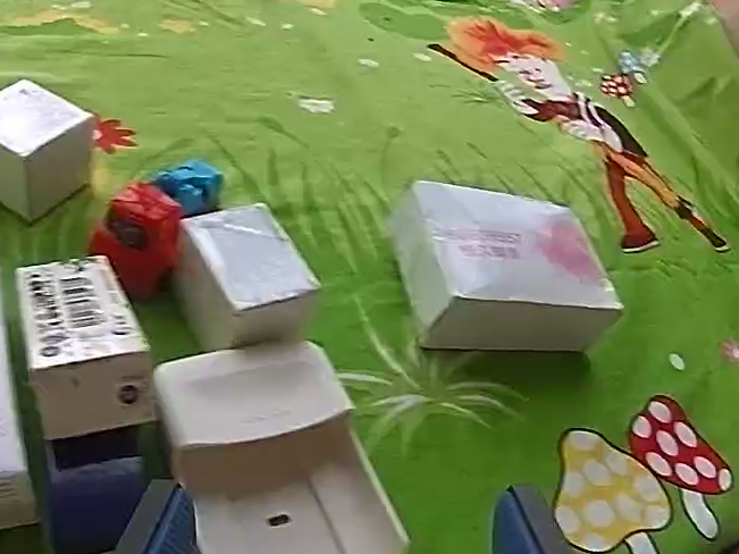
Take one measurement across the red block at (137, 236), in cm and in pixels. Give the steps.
Actual span ≈ 3.1 cm
Edges: (103, 218), (177, 259)
Apparent span = sqrt((177 - 103)^2 + (259 - 218)^2) = 85 px
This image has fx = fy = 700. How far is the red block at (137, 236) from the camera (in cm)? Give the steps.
Depth = focal length * actual span / apparent span = 700 * 3.1 / 85 = 25.5 cm
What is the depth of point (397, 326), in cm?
28.7
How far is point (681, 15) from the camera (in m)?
0.522
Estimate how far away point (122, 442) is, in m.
0.190
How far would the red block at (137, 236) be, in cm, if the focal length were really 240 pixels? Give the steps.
Depth = focal length * actual span / apparent span = 240 * 3.1 / 85 = 8.8 cm
